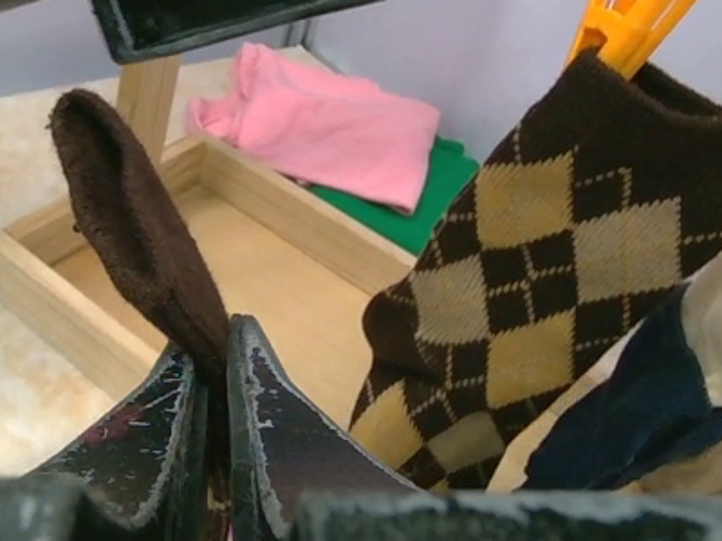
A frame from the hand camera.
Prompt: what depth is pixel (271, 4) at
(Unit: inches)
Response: roughly 8.5 inches

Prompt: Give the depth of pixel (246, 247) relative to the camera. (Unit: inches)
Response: roughly 25.6 inches

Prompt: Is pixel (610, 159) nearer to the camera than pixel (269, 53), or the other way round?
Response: pixel (610, 159)

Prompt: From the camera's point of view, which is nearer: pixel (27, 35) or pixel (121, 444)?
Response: pixel (121, 444)

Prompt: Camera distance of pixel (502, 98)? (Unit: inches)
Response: roughly 32.6 inches

